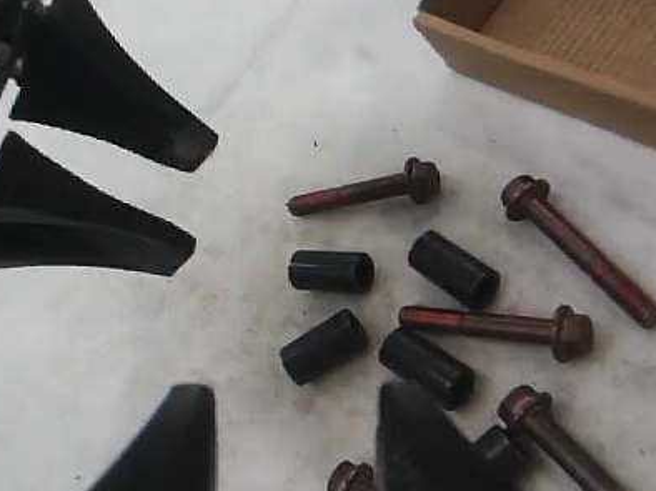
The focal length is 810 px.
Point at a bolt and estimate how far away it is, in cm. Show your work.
Position in the image: (526, 193)
Edges: (511, 183), (655, 327)
Span in pixels = √((655 - 511)² + (327 - 183)²) = 204 px
Real span ≈ 7.4 cm
Distance from the camera = focal length × real span / span in pixels = 810 × 7.4 / 204 = 29.4 cm
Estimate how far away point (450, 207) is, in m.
0.344
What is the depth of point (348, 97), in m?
0.400
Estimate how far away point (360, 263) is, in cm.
34.0
